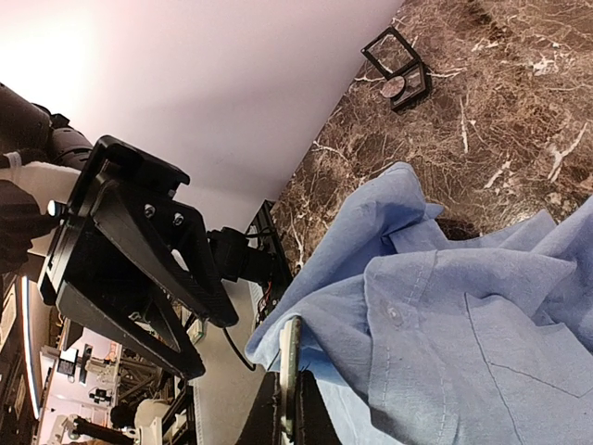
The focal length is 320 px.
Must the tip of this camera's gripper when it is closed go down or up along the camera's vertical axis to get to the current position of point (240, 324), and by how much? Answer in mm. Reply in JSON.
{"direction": "down", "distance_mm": 166}

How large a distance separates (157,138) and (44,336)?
3589mm

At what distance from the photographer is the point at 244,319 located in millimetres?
646

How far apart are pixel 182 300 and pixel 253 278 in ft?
1.524

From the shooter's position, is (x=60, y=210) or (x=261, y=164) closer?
(x=60, y=210)

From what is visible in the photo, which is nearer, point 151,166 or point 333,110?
point 151,166

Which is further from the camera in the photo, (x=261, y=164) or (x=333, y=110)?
(x=261, y=164)

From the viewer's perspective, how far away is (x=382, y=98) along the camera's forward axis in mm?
492

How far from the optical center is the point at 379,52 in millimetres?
549

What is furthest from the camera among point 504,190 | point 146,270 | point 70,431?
point 70,431

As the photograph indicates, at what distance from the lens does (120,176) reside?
14.6cm

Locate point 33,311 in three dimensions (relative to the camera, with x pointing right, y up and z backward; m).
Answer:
(-2.954, -1.021, -2.777)

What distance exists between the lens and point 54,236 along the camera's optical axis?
140 millimetres

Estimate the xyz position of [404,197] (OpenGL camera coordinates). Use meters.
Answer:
(0.093, 0.020, -0.241)

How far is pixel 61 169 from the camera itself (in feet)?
0.419

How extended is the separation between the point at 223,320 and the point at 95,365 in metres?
3.457

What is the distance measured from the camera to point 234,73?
0.583 metres

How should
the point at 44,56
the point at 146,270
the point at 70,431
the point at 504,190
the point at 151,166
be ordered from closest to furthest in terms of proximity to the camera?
the point at 146,270
the point at 151,166
the point at 504,190
the point at 44,56
the point at 70,431

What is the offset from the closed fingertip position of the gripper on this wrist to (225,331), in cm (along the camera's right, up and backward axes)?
(-14.4, -19.8, -60.4)

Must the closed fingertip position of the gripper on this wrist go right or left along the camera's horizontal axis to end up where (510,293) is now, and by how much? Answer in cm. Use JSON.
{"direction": "right", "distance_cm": 14.6}

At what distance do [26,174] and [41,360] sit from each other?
375.7 centimetres

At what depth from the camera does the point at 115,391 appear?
8.609 feet

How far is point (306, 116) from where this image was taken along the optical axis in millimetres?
654

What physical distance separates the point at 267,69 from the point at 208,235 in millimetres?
349

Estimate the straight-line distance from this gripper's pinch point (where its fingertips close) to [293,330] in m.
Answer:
0.020

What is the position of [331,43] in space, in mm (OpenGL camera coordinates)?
(89, 369, -577)

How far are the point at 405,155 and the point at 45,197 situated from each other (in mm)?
403
